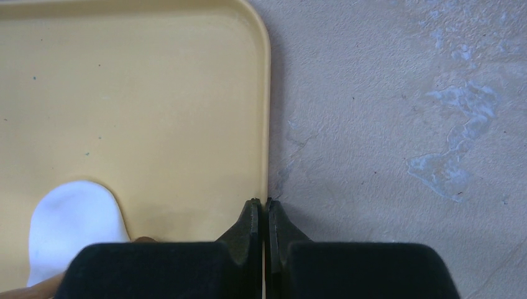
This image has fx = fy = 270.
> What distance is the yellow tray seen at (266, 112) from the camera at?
14.7 cm
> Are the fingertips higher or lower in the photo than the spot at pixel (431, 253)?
higher
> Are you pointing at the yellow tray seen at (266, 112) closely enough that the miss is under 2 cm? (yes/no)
no
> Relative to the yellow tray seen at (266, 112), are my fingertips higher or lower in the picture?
lower
